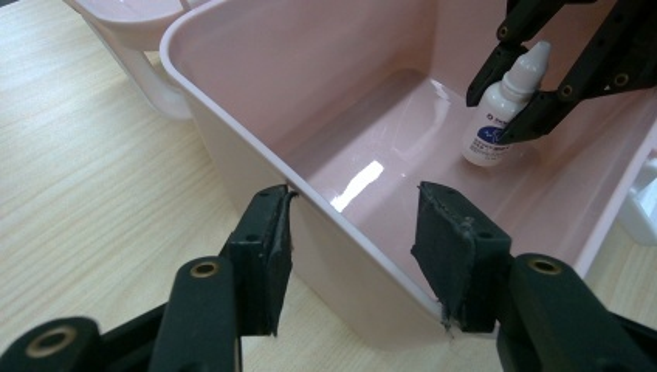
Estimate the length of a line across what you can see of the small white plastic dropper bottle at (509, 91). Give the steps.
Real size ≈ 7.9 cm
Opposite edges: (476, 164), (528, 52)
Apparent size = √((528 - 476)² + (164 - 52)²) = 123 px
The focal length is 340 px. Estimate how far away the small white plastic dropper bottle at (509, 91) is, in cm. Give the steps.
Depth = focal length · real size / apparent size = 340 · 7.9 / 123 = 21.8 cm
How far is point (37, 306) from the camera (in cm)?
19.1
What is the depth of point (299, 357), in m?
0.187
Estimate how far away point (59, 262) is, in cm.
20.4
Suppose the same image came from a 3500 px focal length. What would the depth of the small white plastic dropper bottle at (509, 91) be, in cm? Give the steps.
Depth = focal length · real size / apparent size = 3500 · 7.9 / 123 = 224.8 cm
